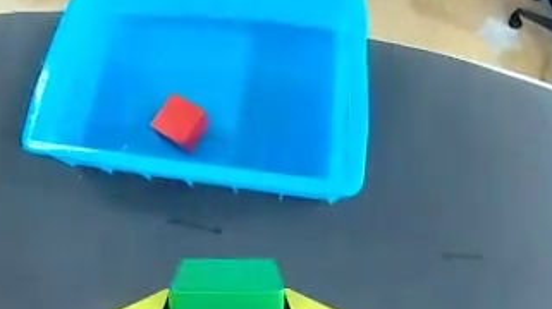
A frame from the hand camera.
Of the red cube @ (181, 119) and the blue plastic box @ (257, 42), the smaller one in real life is the red cube.
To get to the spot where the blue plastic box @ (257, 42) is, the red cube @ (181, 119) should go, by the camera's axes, 5.6 centimeters right, 7.3 centimeters up and 4.4 centimeters forward.
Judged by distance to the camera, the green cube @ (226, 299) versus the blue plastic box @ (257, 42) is closer.
